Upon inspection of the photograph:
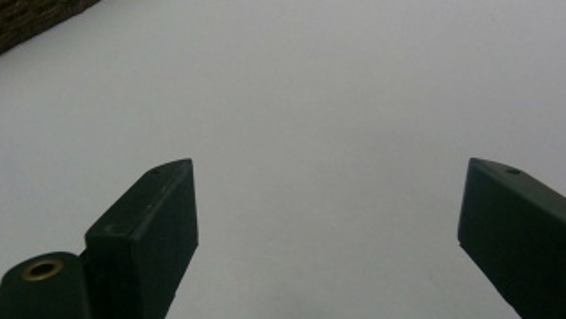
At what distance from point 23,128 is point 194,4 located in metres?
0.177

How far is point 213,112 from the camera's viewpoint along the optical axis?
26.8 cm

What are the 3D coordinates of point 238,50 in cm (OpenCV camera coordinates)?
(-3.5, -8.6, 30.7)

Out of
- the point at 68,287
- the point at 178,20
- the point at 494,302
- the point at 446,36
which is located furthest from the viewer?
the point at 178,20

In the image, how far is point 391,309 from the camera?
17.3cm

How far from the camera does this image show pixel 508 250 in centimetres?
8.1

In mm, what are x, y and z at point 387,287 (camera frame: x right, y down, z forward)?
(50, 61, 180)

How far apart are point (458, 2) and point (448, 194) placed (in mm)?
187

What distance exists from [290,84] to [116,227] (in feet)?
0.716

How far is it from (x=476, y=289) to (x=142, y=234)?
161 mm

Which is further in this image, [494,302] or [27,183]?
[27,183]

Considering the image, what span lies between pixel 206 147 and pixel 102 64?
0.139 metres

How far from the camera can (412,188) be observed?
211 millimetres

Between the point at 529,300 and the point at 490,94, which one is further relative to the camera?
the point at 490,94

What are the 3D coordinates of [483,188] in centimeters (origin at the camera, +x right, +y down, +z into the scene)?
(4.7, 0.7, 8.9)

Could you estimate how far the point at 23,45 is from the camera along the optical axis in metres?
0.351

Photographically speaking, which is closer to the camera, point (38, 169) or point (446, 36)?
point (38, 169)

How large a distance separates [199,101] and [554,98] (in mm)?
233

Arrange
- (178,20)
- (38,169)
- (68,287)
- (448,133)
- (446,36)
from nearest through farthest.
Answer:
(68,287)
(448,133)
(38,169)
(446,36)
(178,20)

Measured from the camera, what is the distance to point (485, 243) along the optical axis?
3.51 inches

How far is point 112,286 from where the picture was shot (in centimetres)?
7.0

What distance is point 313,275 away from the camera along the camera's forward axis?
0.617ft

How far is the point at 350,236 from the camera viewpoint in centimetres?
19.8
